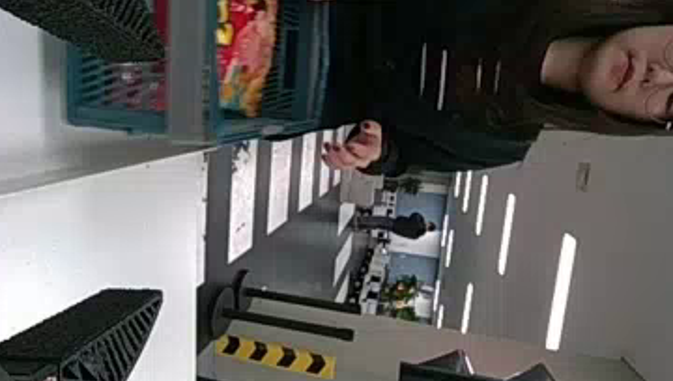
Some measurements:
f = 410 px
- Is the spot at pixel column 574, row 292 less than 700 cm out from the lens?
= yes
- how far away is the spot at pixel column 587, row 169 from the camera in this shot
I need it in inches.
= 150.1
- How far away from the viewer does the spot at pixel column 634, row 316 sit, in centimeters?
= 287.3
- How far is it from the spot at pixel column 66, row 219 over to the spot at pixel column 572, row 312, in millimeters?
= 4309
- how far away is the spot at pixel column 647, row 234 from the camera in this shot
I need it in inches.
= 111.1
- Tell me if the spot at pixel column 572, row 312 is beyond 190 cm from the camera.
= yes
